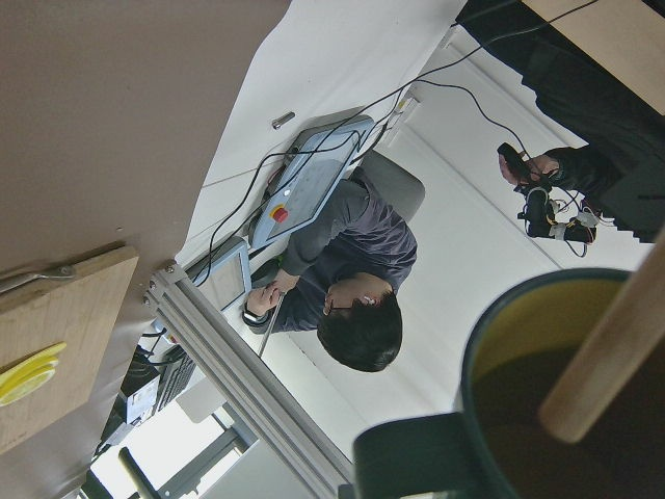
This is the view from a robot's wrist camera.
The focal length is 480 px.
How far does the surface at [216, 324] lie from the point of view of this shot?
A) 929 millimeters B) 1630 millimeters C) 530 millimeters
C) 530 millimeters
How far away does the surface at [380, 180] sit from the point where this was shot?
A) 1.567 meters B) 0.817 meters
A) 1.567 meters
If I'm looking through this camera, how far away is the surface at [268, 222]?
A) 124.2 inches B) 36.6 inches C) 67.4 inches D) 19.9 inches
B) 36.6 inches
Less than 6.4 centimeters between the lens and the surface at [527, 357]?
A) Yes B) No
B) No
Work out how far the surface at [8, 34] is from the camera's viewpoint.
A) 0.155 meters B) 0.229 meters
B) 0.229 meters
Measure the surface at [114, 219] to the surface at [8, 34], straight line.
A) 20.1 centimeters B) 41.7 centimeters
A) 20.1 centimeters
